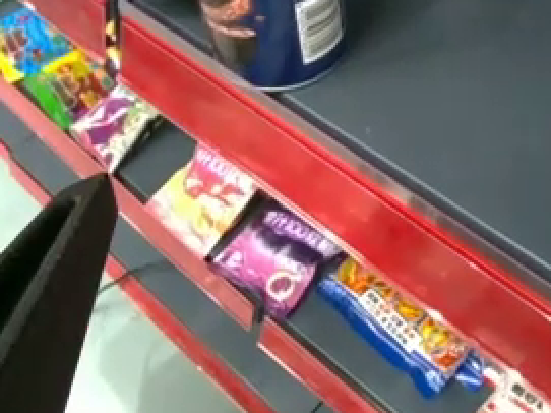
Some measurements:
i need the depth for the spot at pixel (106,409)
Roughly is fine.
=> 1235 millimetres
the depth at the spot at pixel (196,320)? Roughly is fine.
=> 1156 millimetres
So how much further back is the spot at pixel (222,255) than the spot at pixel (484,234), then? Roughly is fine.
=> 492 millimetres
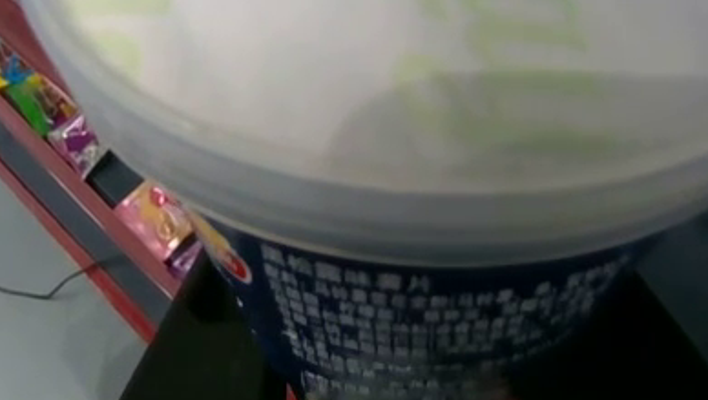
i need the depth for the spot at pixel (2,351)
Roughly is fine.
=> 1222 millimetres
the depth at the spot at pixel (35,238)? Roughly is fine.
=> 1322 millimetres
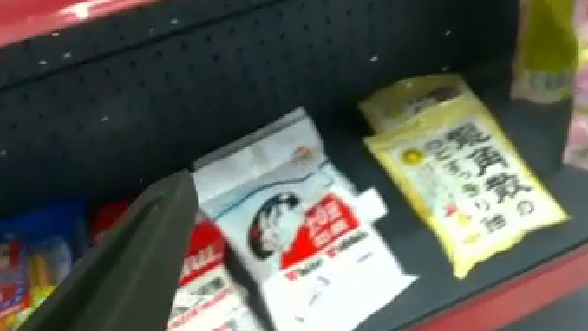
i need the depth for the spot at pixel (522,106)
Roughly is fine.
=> 660 millimetres
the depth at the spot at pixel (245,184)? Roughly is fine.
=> 584 millimetres
